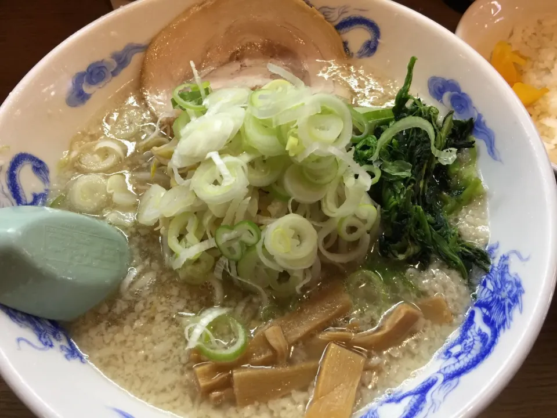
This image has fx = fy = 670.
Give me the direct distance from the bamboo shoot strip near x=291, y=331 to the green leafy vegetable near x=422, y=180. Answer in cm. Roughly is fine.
I'd say 7 centimetres.
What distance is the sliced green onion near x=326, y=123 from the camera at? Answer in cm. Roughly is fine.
The sliced green onion near x=326, y=123 sits about 22 centimetres away.
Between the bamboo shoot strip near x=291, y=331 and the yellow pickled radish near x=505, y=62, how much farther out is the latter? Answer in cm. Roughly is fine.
7 centimetres more distance.
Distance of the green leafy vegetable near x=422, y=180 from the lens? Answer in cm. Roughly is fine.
25 centimetres, roughly.
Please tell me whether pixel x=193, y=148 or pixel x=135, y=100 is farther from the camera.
Pixel x=135, y=100 is the farther one.
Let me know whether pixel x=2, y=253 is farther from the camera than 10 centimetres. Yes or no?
yes
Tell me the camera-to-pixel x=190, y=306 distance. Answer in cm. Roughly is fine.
24 centimetres, roughly.
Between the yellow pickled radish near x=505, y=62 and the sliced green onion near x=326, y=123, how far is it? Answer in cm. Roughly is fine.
It comes to 13 centimetres.
